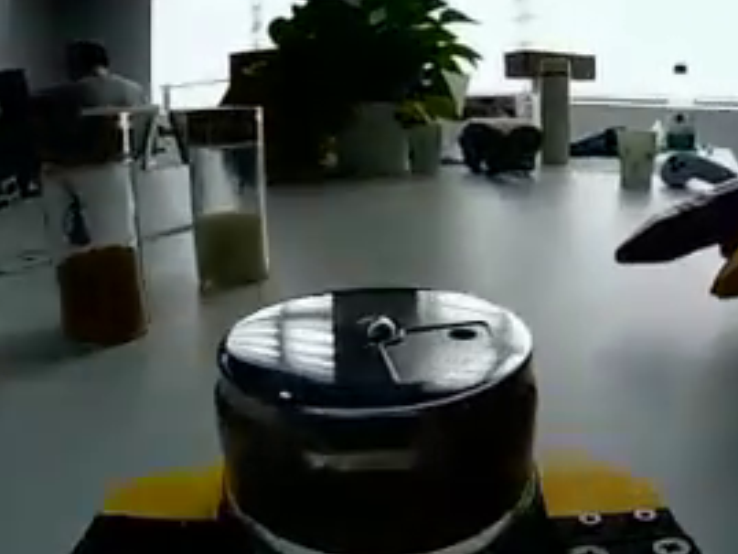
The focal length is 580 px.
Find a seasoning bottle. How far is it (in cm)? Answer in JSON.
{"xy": [223, 138], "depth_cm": 37.1}
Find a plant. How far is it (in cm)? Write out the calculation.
Location: (388, 47)
Edges: (269, 64), (463, 42)
Apparent span = sqrt((463 - 269)^2 + (64 - 42)^2) = 195 px
Real span: about 35.6 cm
Distance = focal length * real span / apparent span = 580 * 35.6 / 195 = 105.9 cm
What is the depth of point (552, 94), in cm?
116.8
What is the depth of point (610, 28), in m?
2.283
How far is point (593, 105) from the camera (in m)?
2.341
